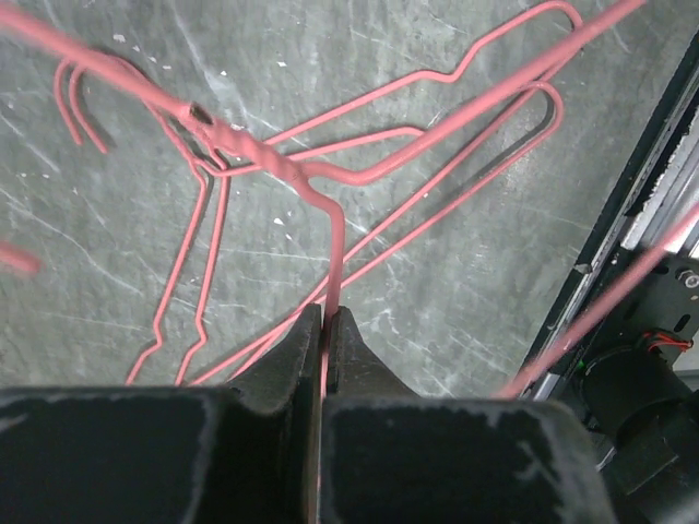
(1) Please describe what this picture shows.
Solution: A dark two-jawed gripper reaches among pink wire hangers above a scuffed grey surface, with some black and metal equipment on the right.
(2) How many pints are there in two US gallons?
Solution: 16 pints
(3) Of the point at x=371, y=144 and the point at x=427, y=290, which one is farther from the camera? Use a full sentence.
Solution: Of the point at x=427, y=290 and the point at x=371, y=144, the camera is farther from the point at x=427, y=290.
(4) What's the camera's distance to the point at x=593, y=274? A rough figure will do. Use a full sentence.
Solution: The camera is separated from the point at x=593, y=274 by 12 inches.
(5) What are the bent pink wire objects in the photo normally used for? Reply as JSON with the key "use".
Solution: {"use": "hanging clothes"}
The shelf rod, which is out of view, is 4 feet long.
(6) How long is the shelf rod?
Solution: The shelf rod is 4 feet long.
(7) quick q: the point at x=464, y=82 farther from cam than the point at x=459, y=368?
Solution: nope
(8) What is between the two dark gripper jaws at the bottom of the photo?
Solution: A pink wire
(9) How far does the camera sit from the point near x=211, y=269? A rough figure will do. Tell me briefly.
Solution: The point near x=211, y=269 sits 12 inches from the camera.
